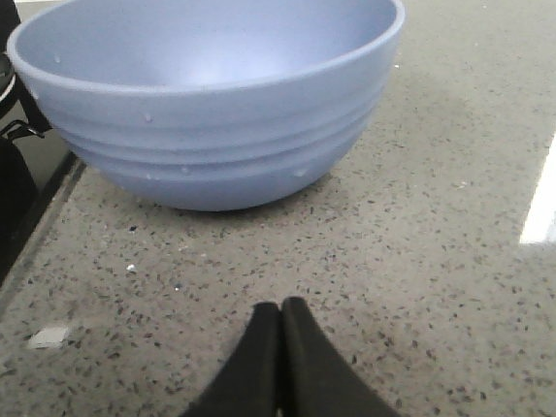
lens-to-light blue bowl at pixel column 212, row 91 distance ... 12.9 cm
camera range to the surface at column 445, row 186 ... 21.5 cm
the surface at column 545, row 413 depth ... 13.1 cm
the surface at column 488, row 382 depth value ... 13.9 cm
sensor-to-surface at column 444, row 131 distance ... 25.6 cm
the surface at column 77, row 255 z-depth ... 18.8 cm
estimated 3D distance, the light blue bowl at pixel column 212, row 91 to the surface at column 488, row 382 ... 11.5 cm
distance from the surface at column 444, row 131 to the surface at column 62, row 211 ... 19.5 cm
